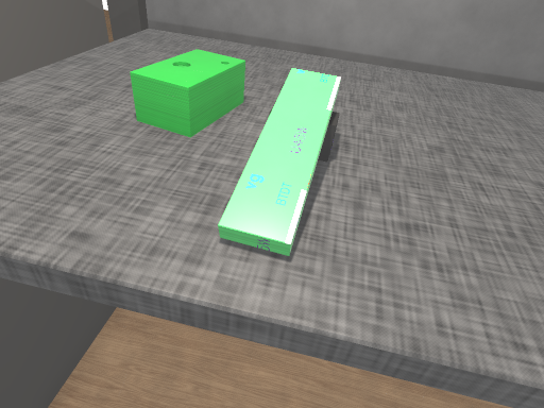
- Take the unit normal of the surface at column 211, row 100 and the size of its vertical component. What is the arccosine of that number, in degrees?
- roughly 90°
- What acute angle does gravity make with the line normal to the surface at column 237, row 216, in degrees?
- roughly 16°
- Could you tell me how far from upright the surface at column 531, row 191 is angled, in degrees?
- roughly 90°
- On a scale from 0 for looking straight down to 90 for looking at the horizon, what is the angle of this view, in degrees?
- roughly 53°
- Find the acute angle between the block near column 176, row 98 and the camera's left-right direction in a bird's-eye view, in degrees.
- roughly 67°
